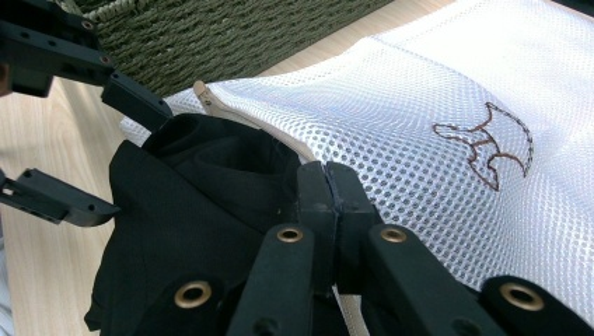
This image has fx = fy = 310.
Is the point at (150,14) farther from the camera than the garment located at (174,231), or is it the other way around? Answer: The point at (150,14)
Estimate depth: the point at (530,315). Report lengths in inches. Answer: Around 2.0 inches
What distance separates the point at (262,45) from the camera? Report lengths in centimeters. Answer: Around 30.7 centimeters
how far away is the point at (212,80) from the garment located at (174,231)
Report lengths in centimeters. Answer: Around 17.0 centimeters
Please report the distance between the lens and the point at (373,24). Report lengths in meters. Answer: Around 0.353 meters
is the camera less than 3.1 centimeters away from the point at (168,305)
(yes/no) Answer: No
